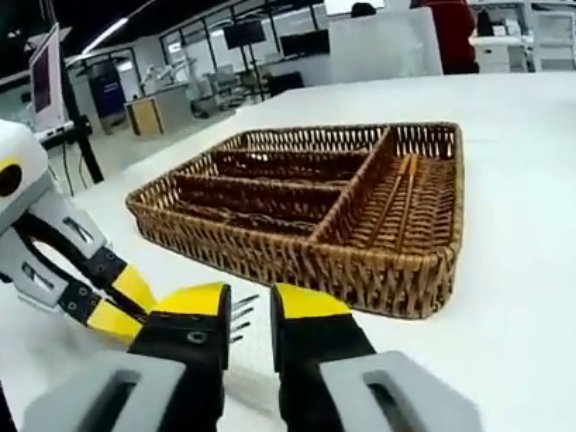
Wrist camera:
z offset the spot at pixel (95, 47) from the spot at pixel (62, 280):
150.9 inches.
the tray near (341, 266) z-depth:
7.4 inches.
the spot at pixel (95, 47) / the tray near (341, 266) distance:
237.0 inches.
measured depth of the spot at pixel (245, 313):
8.4 inches.
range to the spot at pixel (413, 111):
21.7 inches.
